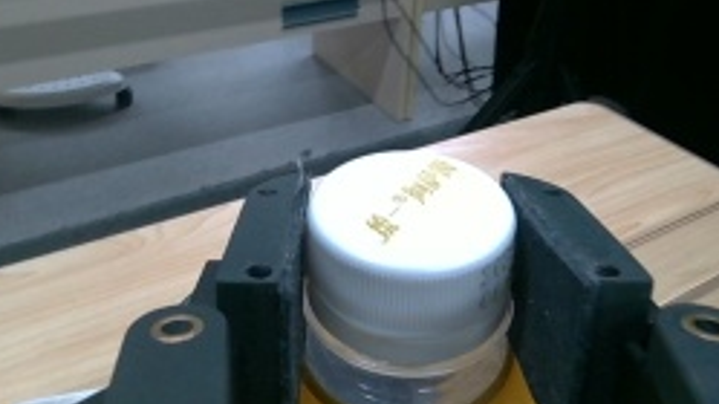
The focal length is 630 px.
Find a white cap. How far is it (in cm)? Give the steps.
Position in the image: (446, 258)
Endpoints: (307, 258), (509, 258)
Size in the image = 509 − 307 = 202 px
Real size ≈ 2.6 cm
Depth = focal length × real size ÷ size in the image = 630 × 2.6 ÷ 202 = 8.1 cm
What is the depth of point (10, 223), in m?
1.441
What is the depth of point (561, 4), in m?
1.422
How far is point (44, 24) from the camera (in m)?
1.291
